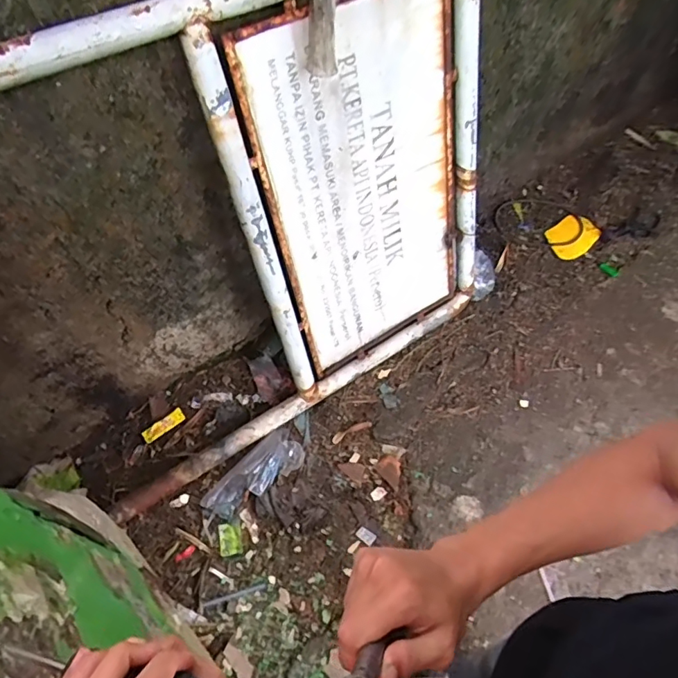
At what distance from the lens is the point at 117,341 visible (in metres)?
1.246

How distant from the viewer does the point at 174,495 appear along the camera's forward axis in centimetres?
136.3

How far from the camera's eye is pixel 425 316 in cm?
158.1

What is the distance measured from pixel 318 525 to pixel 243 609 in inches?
10.61

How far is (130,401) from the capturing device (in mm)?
1425

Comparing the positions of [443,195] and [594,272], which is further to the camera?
[594,272]

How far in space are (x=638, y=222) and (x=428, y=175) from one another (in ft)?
3.307

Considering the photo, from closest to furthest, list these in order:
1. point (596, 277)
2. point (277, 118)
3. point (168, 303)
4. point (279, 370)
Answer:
point (277, 118)
point (168, 303)
point (279, 370)
point (596, 277)

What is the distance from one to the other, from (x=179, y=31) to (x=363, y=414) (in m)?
1.038

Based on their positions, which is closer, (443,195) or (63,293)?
(63,293)

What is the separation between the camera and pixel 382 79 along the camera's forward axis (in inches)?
42.34

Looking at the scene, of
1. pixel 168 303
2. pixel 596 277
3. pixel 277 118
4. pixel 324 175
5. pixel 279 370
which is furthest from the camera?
pixel 596 277

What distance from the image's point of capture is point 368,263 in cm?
135.6

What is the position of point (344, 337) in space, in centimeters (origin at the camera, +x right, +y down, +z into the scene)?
(1.6, -0.3, 143.4)

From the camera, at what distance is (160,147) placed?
96.3 centimetres

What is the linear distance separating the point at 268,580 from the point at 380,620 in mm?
1089

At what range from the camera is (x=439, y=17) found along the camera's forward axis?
3.452ft

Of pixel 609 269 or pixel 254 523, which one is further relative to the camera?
pixel 609 269

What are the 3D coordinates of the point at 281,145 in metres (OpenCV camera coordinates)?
(-0.119, -0.399, 1.034)

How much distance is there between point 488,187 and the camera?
178.4 cm

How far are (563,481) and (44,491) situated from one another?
135.9 centimetres

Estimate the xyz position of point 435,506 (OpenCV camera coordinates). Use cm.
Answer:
(25.5, 44.6, 135.9)

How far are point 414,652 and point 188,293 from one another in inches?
42.92
